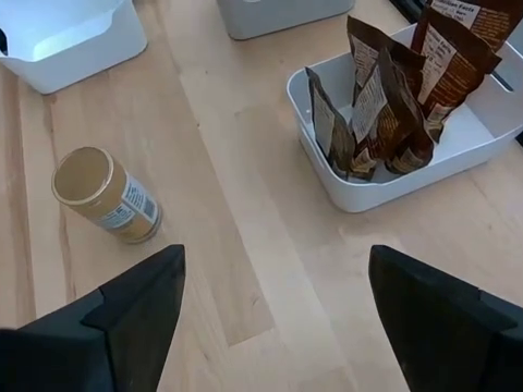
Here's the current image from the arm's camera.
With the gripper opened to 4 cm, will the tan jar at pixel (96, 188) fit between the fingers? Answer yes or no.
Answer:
no
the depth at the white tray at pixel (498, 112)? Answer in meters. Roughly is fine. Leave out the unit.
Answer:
0.34
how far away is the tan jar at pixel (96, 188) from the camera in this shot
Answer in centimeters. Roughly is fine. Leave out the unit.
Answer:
30
